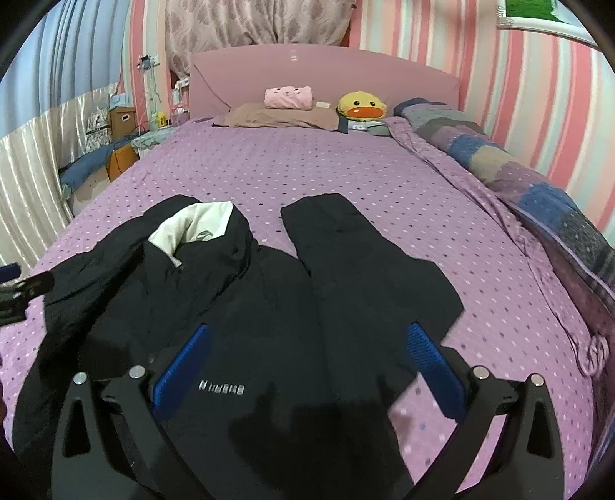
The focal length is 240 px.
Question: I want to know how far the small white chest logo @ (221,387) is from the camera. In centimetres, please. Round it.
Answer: about 22 centimetres

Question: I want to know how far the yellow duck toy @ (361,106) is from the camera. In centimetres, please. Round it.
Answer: about 120 centimetres

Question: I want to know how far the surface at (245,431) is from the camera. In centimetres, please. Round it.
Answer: about 18 centimetres

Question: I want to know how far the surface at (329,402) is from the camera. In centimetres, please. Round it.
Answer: about 22 centimetres

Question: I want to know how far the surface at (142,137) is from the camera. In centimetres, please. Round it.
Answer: about 126 centimetres

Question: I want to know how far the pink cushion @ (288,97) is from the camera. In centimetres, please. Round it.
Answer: about 119 centimetres

